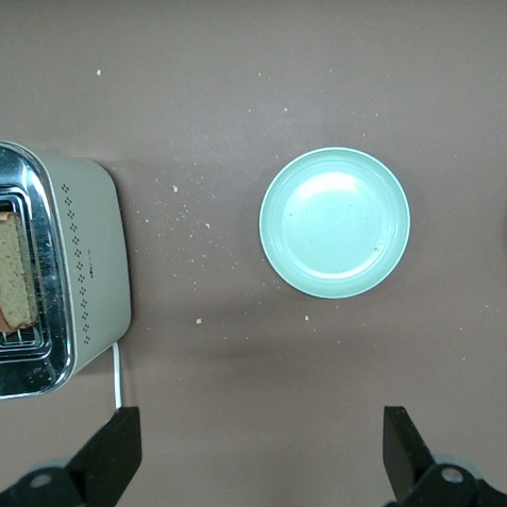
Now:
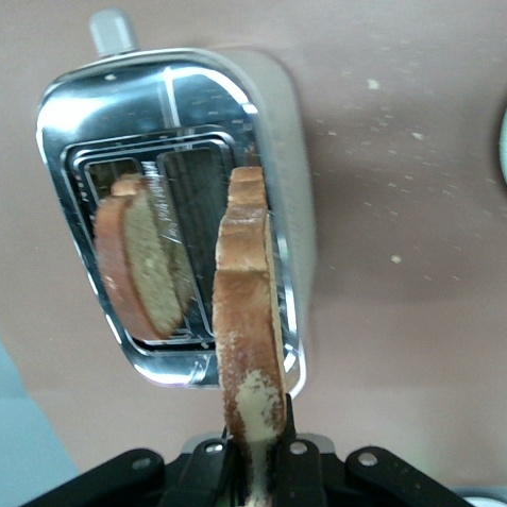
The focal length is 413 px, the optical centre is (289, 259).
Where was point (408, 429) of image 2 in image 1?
[224, 494]
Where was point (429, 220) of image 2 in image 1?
[223, 289]
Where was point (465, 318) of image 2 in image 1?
[259, 374]
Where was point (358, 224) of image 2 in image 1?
[169, 291]
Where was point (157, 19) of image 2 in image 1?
[23, 135]
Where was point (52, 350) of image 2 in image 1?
out of view
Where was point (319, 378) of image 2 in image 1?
hidden
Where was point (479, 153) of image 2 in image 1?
[253, 240]
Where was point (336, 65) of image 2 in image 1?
[149, 174]
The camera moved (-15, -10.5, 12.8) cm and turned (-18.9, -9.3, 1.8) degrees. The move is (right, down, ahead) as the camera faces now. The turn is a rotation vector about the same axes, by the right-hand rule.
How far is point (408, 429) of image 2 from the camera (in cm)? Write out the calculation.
Same point in image 1: (224, 494)
Lens distortion: small
With the camera's turn undone = (224, 494) rotated by (18.9, 9.3, -1.8) degrees = (300, 336)
Disparity in x = 300 − 408 = -108 px
Pixels from centre = 300 − 289 = 11 px
Depth = (focal length × move right − pixels from centre × move ahead) / disparity = (413 × (-15) − 11 × 12.8) / (-108) = (-6195 − 140.8) / (-108) = -6335.8 / (-108) = 58.7 cm
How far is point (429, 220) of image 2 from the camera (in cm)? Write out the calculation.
Same point in image 1: (223, 289)
Lens distortion: small
With the camera's turn undone = (223, 289) rotated by (18.9, 9.3, -1.8) degrees = (289, 152)
Disparity in x = 289 − 429 = -140 px
Pixels from centre = 289 − 289 = 0 px
Depth = (focal length × move right − pixels from centre × move ahead) / disparity = (413 × (-15) − 0 × 12.8) / (-140) = (-6195 − 0) / (-140) = -6195 / (-140) = 44.2 cm
